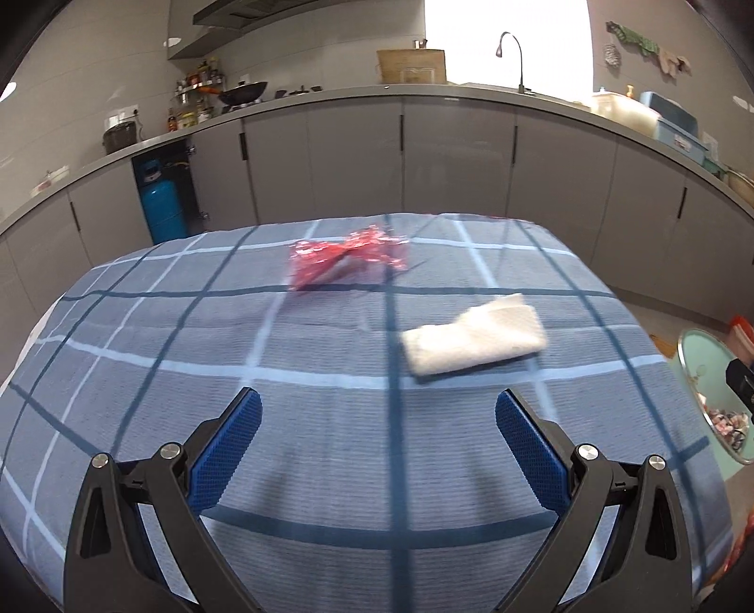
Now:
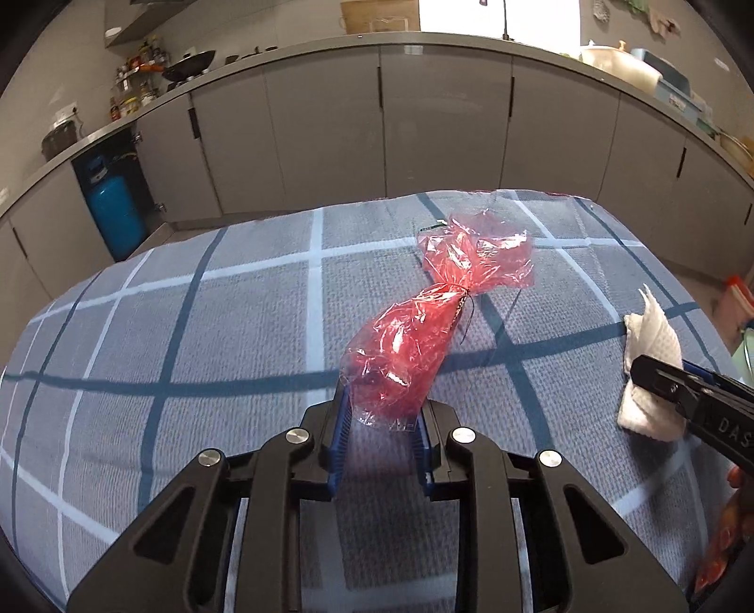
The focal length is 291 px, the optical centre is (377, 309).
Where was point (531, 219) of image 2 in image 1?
[458, 230]
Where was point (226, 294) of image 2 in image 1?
[251, 256]
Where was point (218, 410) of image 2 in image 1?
[232, 300]
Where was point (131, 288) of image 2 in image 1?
[189, 251]
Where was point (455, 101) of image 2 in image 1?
[465, 148]
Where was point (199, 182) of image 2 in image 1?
[242, 199]
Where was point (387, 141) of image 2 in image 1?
[405, 181]
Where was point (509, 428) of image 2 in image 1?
[371, 318]
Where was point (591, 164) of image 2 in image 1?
[590, 206]
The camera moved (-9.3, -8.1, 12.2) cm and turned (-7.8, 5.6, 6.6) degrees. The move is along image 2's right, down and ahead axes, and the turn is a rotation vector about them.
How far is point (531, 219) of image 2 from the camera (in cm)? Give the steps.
In image 1: (458, 230)
Lens distortion: too large to triangulate
Depth by eye ≈ 25.0 cm
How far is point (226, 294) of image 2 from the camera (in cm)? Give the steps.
In image 1: (251, 256)
Lens distortion: too large to triangulate
Depth by eye ≈ 19.3 cm
